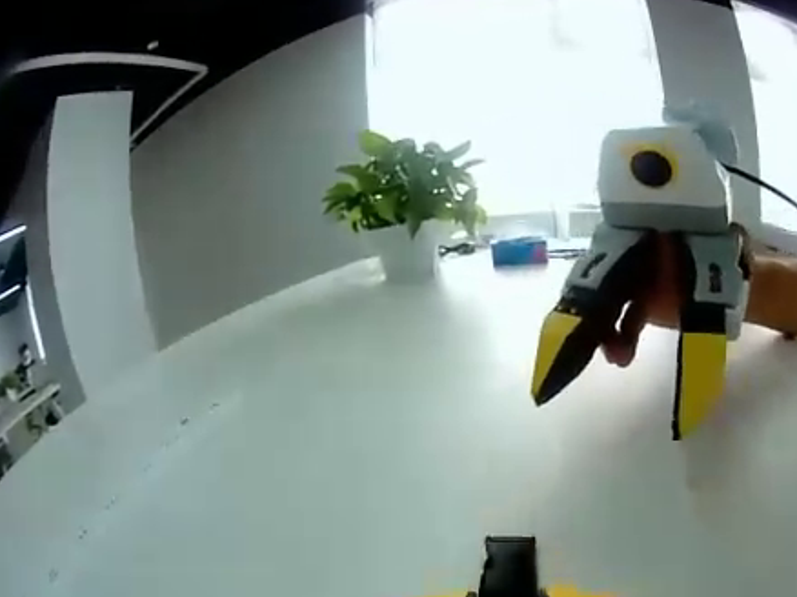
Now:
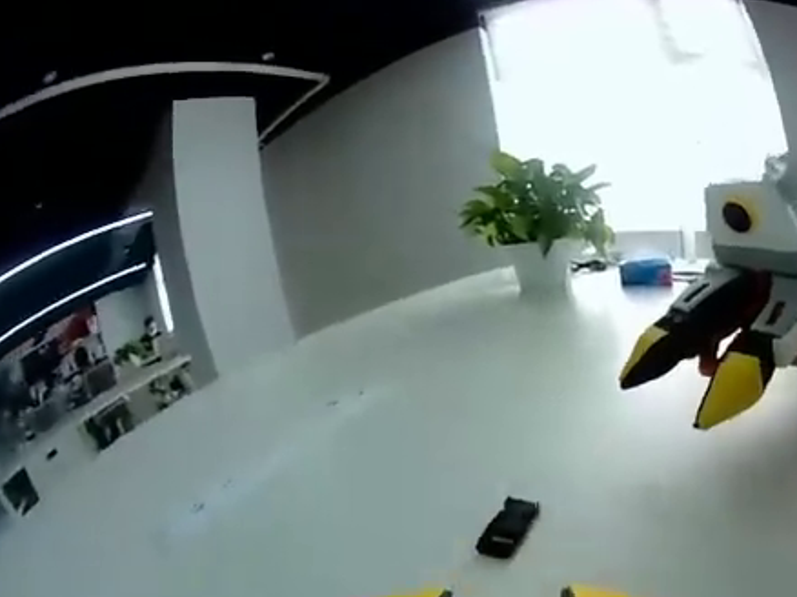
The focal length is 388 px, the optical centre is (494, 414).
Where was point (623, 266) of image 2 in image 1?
[495, 246]
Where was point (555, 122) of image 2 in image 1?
[429, 110]
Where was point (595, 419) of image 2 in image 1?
[483, 405]
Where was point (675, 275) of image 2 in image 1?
[551, 253]
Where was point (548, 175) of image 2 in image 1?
[419, 153]
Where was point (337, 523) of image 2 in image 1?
[185, 586]
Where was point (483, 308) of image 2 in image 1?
[346, 300]
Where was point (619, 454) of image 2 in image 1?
[526, 452]
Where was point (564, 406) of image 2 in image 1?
[446, 399]
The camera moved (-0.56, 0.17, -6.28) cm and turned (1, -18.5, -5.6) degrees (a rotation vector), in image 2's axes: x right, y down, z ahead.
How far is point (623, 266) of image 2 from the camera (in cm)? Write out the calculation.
Match in image 1: (495, 246)
Lens distortion: too large to triangulate
Depth by eye ≈ 85.9 cm
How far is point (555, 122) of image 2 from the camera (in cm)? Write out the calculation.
Match in image 1: (429, 110)
Lens distortion: too large to triangulate
Depth by eye ≈ 177.4 cm
